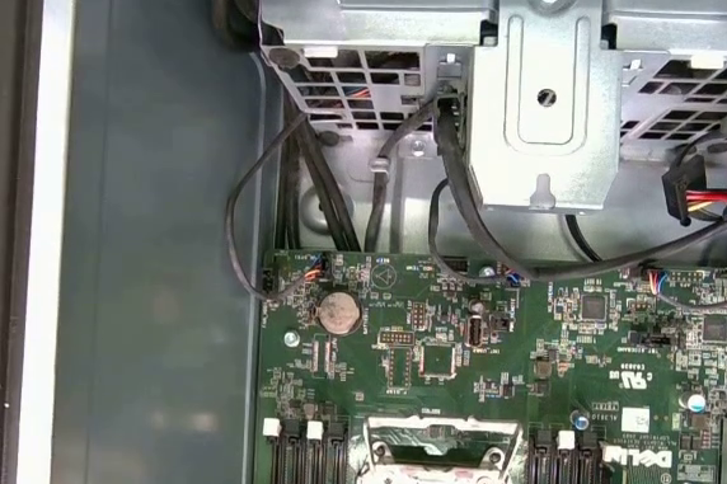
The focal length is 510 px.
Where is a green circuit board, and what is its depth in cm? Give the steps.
Pixel: (552, 357)
Endpoints: (257, 414), (719, 431)
Apparent span = sqrt((719 - 257)^2 + (431 - 414)^2) = 462 px
Actual span: about 22.4 cm
Distance = focal length * actual span / apparent span = 510 * 22.4 / 462 = 24.7 cm
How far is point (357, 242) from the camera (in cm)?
26.1
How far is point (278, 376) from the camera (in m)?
0.25
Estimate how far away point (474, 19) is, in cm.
16.6
